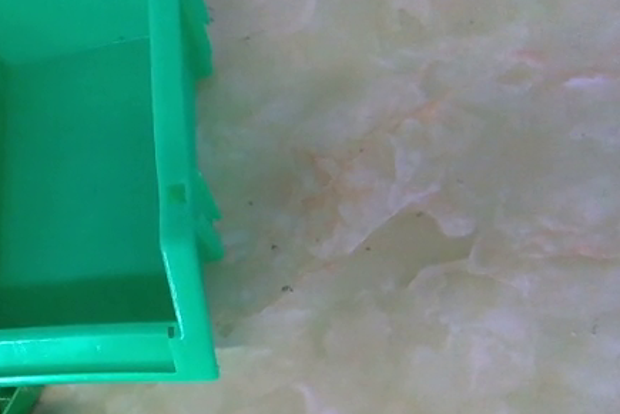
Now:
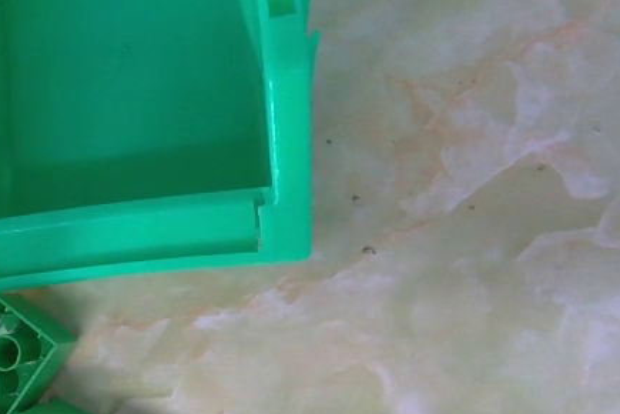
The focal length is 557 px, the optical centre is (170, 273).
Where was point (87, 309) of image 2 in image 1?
hidden
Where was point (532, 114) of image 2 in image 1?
[408, 173]
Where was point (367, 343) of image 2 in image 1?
[290, 366]
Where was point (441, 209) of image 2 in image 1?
[343, 251]
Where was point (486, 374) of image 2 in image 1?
[391, 387]
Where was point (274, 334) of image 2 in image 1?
hidden
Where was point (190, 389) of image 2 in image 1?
out of view
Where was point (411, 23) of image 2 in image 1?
[309, 109]
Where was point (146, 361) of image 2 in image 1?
[109, 393]
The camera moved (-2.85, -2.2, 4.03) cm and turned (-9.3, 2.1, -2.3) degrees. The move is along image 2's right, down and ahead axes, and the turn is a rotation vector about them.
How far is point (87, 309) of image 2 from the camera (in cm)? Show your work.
Match in image 1: hidden, so can't triangulate
Depth by eye ≈ 21.8 cm
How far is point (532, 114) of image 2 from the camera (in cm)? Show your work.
Match in image 1: (408, 173)
Lens distortion: small
Without the rotation = (408, 173) rotated by (9.3, -2.1, 2.3) degrees = (399, 88)
Disparity in x = 399 − 532 = -133 px
Pixels from centre = 399 − 170 = 229 px
Depth = (focal length × move right − pixels from centre × move ahead) / disparity = (557 × (-2.85) − 229 × 4.03) / (-133) = (-1587.45 − 922.87) / (-133) = -2510.32 / (-133) = 18.9 cm
